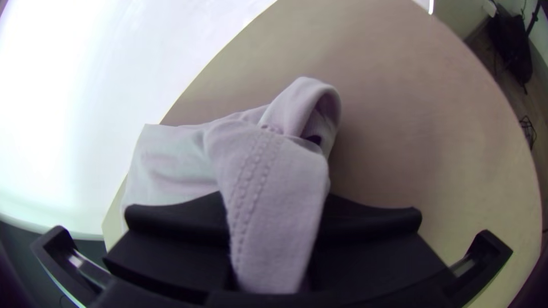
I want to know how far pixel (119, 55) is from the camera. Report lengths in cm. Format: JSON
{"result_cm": 17.4}
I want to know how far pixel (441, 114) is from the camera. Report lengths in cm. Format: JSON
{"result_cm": 7.6}
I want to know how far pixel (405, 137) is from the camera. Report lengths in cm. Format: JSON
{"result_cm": 8.7}
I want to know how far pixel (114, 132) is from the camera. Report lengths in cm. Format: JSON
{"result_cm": 26.6}
